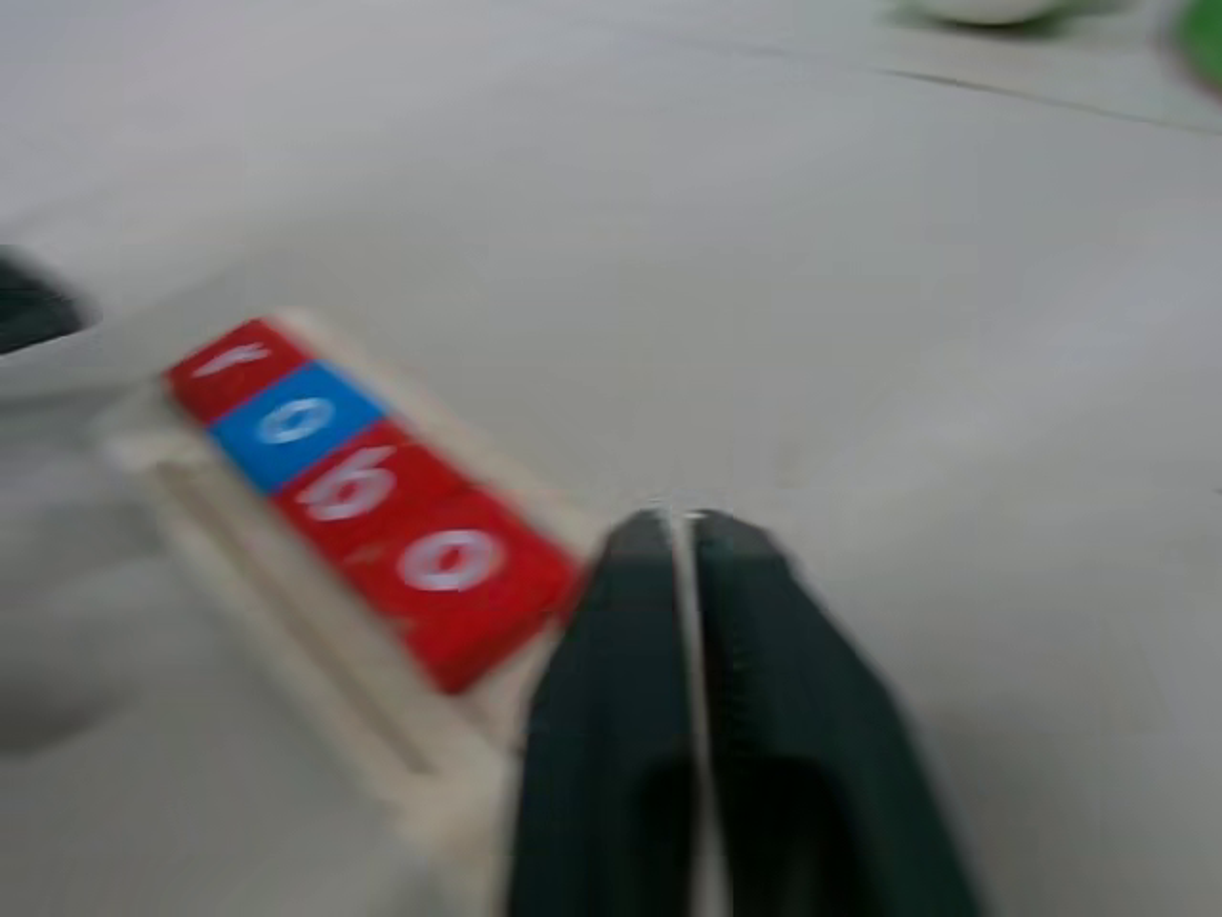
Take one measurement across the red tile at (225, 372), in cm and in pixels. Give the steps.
Real span ~ 2.9 cm
Opposite edges: (180, 402), (283, 336)
Apparent span = sqrt((283 - 180)**2 + (402 - 336)**2) = 122 px
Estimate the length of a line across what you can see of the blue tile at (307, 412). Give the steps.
Real span ~ 3.0 cm
Opposite edges: (236, 463), (349, 384)
Apparent span = sqrt((349 - 236)**2 + (463 - 384)**2) = 138 px
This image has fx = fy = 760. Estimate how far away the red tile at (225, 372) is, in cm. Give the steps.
Depth = focal length * real span / apparent span = 760 * 2.9 / 122 = 18.1 cm
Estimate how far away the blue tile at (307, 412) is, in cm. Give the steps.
Depth = focal length * real span / apparent span = 760 * 3.0 / 138 = 16.5 cm
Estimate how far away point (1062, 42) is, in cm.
24.3
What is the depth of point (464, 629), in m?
0.128
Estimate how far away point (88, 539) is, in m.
0.169
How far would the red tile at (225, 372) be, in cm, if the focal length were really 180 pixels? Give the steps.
Depth = focal length * real span / apparent span = 180 * 2.9 / 122 = 4.3 cm
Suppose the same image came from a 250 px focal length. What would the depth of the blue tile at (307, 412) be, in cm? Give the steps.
Depth = focal length * real span / apparent span = 250 * 3.0 / 138 = 5.4 cm
